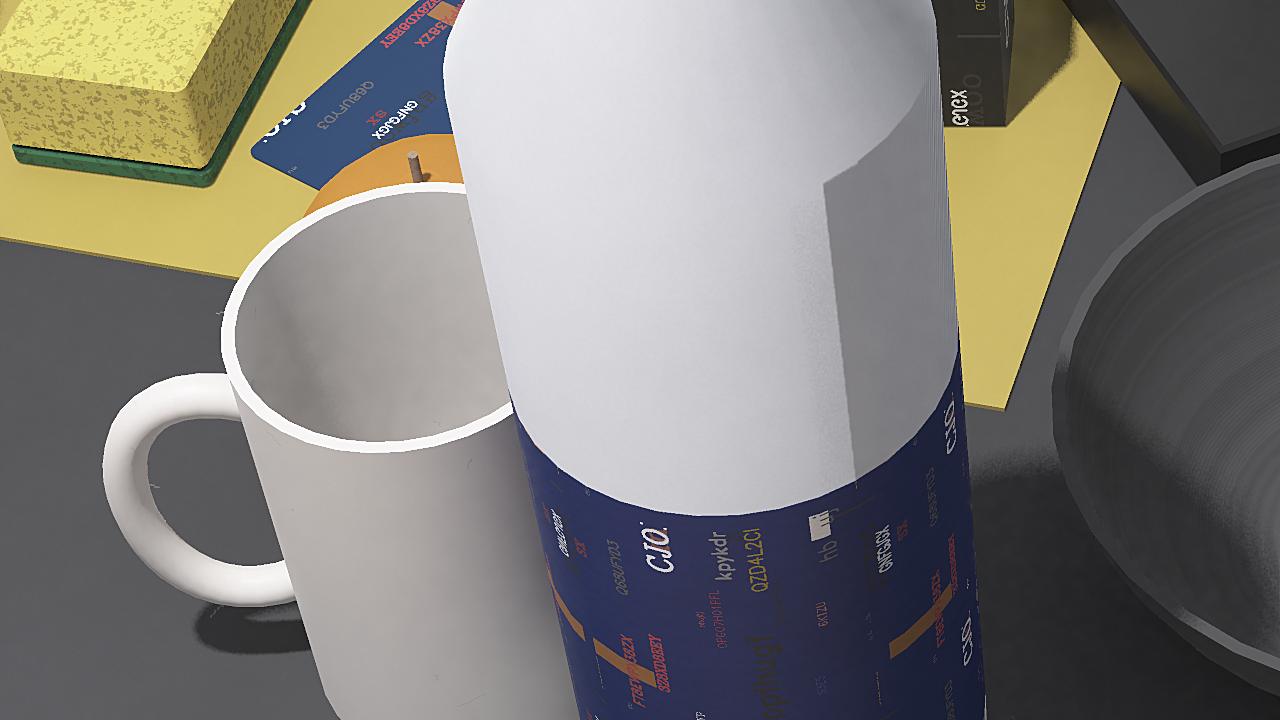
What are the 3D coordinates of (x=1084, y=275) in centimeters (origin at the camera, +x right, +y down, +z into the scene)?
(11.4, -2.2, 87.5)

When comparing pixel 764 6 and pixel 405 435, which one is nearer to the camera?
pixel 764 6

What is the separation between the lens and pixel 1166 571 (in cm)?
78.0

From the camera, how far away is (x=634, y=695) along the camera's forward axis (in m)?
0.68

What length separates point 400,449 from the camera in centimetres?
70.9

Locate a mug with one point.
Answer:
(372, 521)

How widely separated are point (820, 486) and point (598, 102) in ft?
0.32

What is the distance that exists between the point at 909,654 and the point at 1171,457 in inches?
6.04

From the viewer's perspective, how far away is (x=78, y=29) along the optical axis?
3.045 feet

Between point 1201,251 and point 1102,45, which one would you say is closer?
point 1201,251

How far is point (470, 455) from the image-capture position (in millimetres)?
714

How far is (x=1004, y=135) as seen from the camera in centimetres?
91.2

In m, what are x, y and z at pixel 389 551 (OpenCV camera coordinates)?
(-0.054, 0.041, 0.734)

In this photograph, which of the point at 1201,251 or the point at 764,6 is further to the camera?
the point at 1201,251

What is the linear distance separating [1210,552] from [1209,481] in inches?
0.84

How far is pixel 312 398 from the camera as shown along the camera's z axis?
0.79 meters

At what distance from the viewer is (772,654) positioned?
0.66m

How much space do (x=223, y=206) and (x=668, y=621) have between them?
311mm
